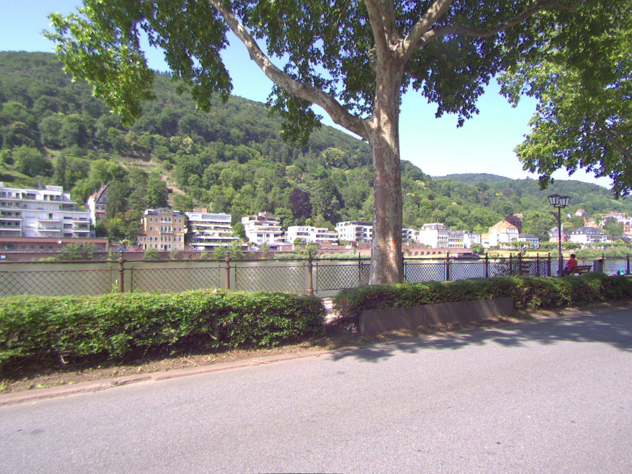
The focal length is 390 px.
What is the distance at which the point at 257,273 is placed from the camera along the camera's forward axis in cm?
1040

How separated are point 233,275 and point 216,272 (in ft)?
1.60

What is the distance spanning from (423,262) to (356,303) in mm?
7324

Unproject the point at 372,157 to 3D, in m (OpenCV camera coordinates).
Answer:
(1.35, -1.84, 9.50)

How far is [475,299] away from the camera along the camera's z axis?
8718mm

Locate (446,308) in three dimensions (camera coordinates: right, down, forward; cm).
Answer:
(271, 144, 822)

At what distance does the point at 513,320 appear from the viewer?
861 cm

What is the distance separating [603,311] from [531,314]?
6.74 ft

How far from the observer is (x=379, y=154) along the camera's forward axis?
9.40 meters

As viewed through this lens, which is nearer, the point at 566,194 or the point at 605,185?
the point at 566,194

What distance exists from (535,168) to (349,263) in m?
19.0

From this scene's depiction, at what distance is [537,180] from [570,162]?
2967 millimetres

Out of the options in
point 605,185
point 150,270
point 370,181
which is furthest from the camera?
point 605,185

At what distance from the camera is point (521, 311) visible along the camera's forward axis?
30.7ft

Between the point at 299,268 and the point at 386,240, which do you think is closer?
the point at 386,240

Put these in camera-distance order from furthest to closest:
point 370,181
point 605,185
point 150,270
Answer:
1. point 605,185
2. point 370,181
3. point 150,270

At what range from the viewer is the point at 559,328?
25.6 ft

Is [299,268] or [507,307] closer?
[507,307]

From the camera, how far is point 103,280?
27.4ft

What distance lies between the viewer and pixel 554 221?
1767 centimetres

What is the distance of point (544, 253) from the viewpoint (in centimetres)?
1810

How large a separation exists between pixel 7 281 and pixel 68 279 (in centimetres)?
104

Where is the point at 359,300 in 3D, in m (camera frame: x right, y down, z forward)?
(0.77, 1.09, 6.99)
